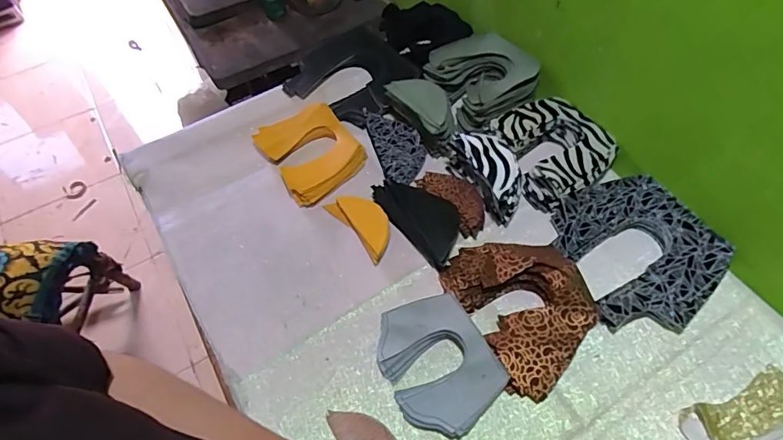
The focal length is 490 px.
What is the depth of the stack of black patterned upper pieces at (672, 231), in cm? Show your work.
Edge pixels: (567, 198), (698, 311)
Real span ≈ 21.7 cm
Span in the image = √((698 − 567)² + (311 − 198)²) = 173 px
Depth = focal length × real span / span in the image = 490 × 21.7 / 173 = 61.5 cm
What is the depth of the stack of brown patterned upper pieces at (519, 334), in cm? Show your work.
Edge pixels: (461, 248), (549, 392)
Real span ≈ 20.0 cm
Span in the image = √((549 − 461)² + (392 − 248)²) = 169 px
Depth = focal length × real span / span in the image = 490 × 20.0 / 169 = 58.0 cm
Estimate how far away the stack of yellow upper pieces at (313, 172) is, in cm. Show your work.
Edge pixels: (260, 127), (316, 203)
Real span ≈ 14.4 cm
Span in the image = √((316 − 260)² + (203 − 127)²) = 94 px
Depth = focal length × real span / span in the image = 490 × 14.4 / 94 = 75.1 cm
